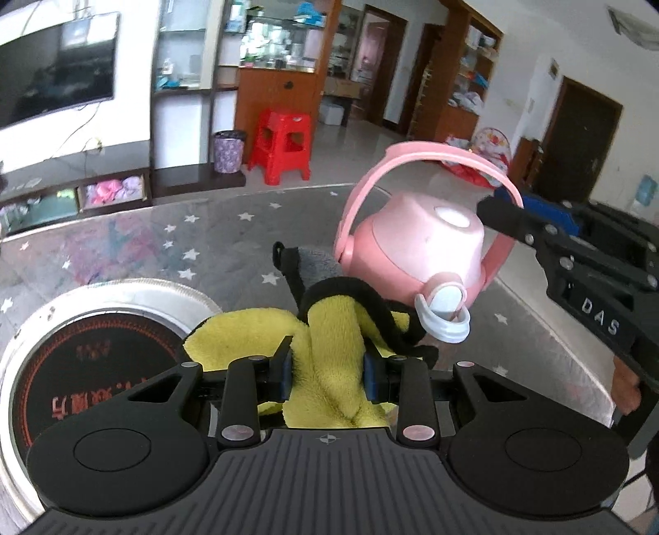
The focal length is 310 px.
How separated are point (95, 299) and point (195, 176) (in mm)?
1847

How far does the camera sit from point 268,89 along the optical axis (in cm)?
200.6

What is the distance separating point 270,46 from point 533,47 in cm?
316.7

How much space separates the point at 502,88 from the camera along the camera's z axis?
2.96 meters

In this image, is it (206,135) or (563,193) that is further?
(563,193)

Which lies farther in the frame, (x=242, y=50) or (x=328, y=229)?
(x=242, y=50)

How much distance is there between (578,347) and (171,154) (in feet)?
10.30

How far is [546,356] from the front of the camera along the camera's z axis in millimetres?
358

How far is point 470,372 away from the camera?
83mm

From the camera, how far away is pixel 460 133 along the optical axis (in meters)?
3.45

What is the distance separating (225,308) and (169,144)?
2033mm

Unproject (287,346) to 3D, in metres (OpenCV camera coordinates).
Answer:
(-0.015, 0.030, 0.116)

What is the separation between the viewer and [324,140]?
10.881 ft

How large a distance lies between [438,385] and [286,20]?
2.69m

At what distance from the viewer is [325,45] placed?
6.574 ft

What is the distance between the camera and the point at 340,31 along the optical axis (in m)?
3.46

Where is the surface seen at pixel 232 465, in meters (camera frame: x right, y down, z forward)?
(-0.020, 0.040, 0.052)

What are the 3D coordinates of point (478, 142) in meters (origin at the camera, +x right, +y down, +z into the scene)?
(2.003, -1.703, 3.480)

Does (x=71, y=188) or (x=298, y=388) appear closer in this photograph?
(x=298, y=388)

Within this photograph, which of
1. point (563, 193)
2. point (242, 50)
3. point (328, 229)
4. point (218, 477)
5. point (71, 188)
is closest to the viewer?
point (218, 477)

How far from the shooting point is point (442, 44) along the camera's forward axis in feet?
9.05

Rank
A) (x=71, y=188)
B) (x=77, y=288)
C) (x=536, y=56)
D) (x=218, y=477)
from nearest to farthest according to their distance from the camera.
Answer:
(x=218, y=477) → (x=77, y=288) → (x=71, y=188) → (x=536, y=56)

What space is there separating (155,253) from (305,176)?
203.6 centimetres
